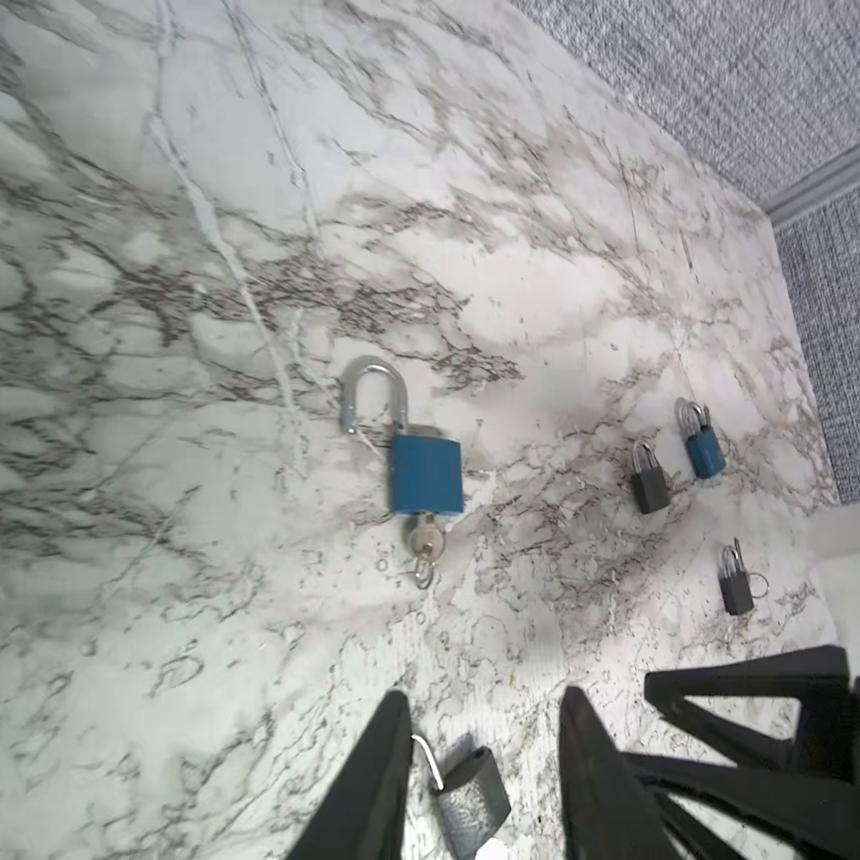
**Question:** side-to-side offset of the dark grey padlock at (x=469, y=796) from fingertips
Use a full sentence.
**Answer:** The lateral offset of the dark grey padlock at (x=469, y=796) from the gripper fingertips is 0.4 centimeters left.

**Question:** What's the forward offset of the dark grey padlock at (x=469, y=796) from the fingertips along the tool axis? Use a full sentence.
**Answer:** Measured along the approach axis, the fingertips are short of the dark grey padlock at (x=469, y=796) by 6.3 centimeters.

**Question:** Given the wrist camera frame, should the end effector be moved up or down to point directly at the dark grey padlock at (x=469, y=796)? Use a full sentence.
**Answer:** From the wrist cam's viewpoint, getting the tool on the dark grey padlock at (x=469, y=796) means going down.

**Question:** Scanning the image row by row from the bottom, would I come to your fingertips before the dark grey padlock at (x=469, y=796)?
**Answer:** No.

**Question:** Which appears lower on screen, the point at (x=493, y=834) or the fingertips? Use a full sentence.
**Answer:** In the photo, the point at (x=493, y=834) appears lower than the fingertips.

